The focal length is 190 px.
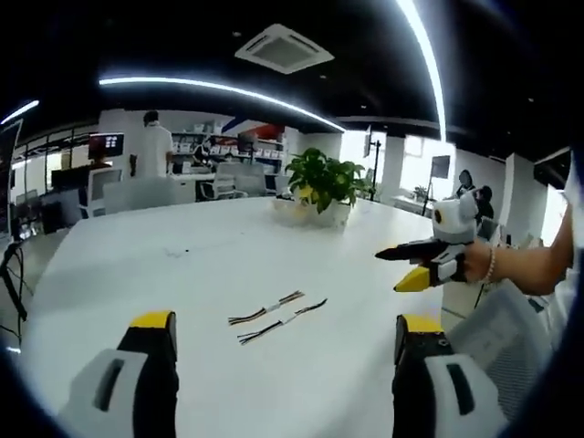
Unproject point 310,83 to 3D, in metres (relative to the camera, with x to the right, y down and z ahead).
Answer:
(0.421, -2.888, 3.080)

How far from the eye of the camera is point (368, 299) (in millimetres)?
360

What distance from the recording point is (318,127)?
599.5 centimetres

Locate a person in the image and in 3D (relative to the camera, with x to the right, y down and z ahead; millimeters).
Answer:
(157, 146), at (-1648, -1001, 1828)

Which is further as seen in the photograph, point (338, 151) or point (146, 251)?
point (338, 151)

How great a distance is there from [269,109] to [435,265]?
6.00 meters

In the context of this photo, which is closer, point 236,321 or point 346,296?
point 236,321

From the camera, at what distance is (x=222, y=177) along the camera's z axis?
2749 millimetres

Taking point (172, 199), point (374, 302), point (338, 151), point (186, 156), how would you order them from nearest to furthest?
point (374, 302) → point (172, 199) → point (186, 156) → point (338, 151)

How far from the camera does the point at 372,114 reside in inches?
162.10

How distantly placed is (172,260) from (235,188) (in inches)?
97.77

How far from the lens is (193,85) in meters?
3.14

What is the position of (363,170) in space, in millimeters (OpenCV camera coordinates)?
(294, -226, 706)

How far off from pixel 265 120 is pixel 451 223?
6.52m

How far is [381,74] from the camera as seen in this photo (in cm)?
218.0

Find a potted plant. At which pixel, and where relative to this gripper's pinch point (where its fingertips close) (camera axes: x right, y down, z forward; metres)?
[322,187], offset (0.132, -0.207, 0.623)

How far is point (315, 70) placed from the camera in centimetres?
254.7

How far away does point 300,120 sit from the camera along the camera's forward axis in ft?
18.85

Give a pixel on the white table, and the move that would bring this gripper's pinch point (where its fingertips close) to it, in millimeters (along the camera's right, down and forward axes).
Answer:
(183, 265), offset (-250, 43, 280)

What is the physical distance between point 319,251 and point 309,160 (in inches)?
16.21
